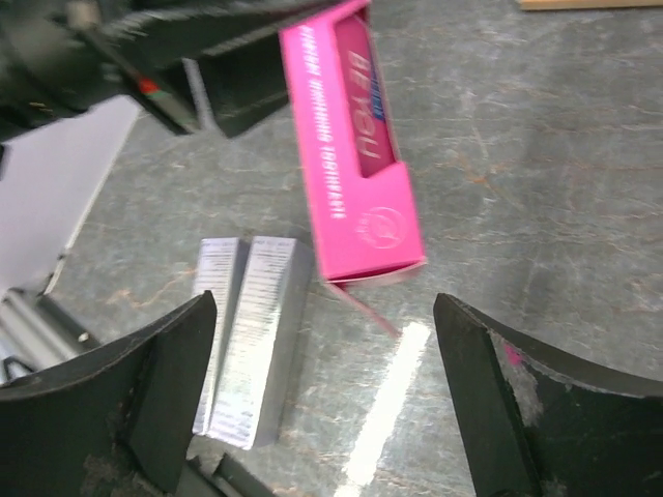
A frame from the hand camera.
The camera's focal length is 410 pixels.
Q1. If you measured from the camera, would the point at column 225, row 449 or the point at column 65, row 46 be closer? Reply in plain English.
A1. Looking at the point at column 225, row 449 and the point at column 65, row 46, what sits nearer the lens is the point at column 65, row 46.

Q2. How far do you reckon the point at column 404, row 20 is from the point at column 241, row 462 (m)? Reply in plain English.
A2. From the point at column 404, row 20 to the point at column 241, row 462 it is 0.442 m.

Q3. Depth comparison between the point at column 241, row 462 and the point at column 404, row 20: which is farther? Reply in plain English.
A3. Of the point at column 241, row 462 and the point at column 404, row 20, the more distant from the viewpoint is the point at column 404, row 20.

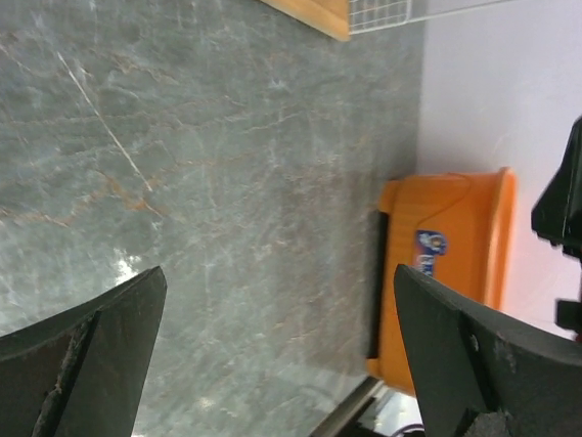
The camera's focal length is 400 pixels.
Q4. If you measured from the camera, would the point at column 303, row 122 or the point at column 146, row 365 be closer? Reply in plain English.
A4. Looking at the point at column 303, row 122 and the point at column 146, row 365, what sits nearer the lens is the point at column 146, row 365.

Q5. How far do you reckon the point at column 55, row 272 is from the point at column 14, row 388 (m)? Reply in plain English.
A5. From the point at column 55, row 272 to the point at column 14, row 388 it is 0.170 m.

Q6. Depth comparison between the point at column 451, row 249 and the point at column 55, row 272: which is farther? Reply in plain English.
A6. Of the point at column 451, row 249 and the point at column 55, row 272, the more distant from the viewpoint is the point at column 451, row 249.

